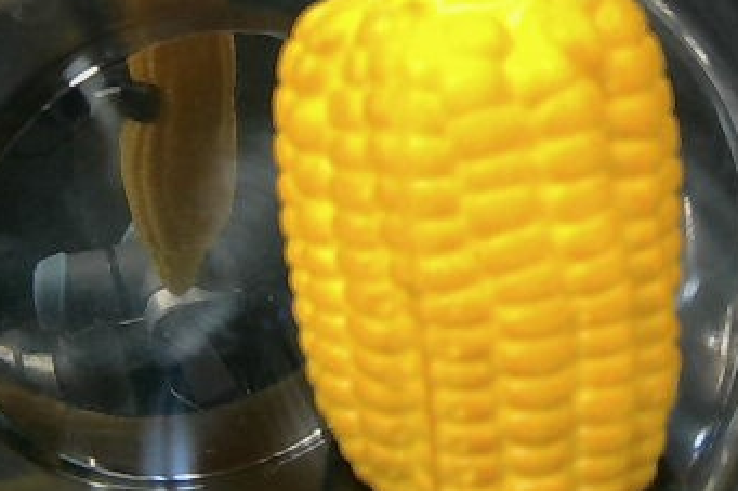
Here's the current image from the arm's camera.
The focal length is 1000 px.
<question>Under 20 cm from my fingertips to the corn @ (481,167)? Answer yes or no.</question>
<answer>Yes</answer>
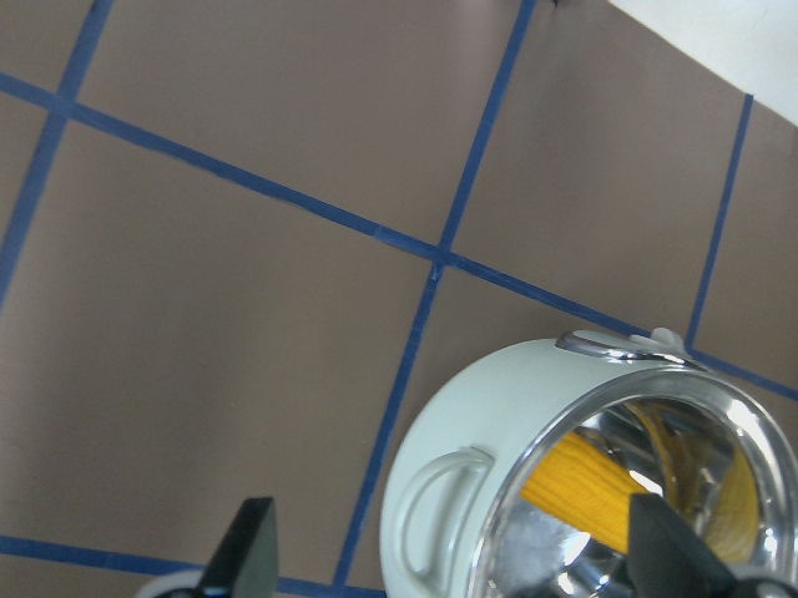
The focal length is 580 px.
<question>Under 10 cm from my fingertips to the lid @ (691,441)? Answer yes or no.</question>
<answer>No</answer>
